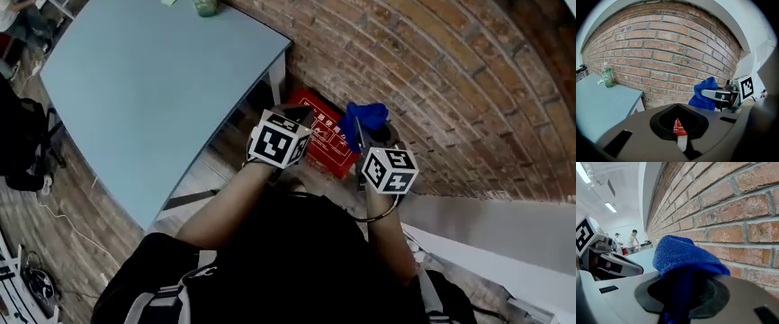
> how much further is point (635, 219) than the cloth at (682, 258) from the cam
A: 666.5in B: 306.5in C: 141.0in
C
> Depth to point (686, 186), please.
A: 16.8in B: 9.2in
B
> Range to point (627, 220)?
A: 136.8in B: 65.4in
A
> Distance from point (722, 229) to the cloth at (682, 258)?
A: 6.7in B: 4.2in
A
> Please report the distance between the lens and point (628, 215).
A: 305.9in B: 203.4in C: 135.3in
C
> Which is closer: point (704, 238), point (722, 229)?
A: point (704, 238) B: point (722, 229)
B
> Does point (659, 216) lie beyond 10in of the camera?
A: No B: Yes
B
